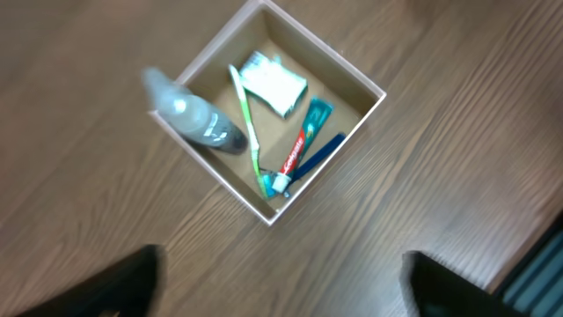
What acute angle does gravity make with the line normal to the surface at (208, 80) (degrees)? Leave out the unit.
88
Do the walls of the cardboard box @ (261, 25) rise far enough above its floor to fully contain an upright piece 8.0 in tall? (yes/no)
No
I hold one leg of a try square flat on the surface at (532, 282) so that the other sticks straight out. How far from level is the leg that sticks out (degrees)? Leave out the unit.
82
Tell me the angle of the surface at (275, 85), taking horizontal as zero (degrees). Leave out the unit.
2
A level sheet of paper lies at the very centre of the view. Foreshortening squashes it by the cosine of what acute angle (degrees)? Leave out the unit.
7
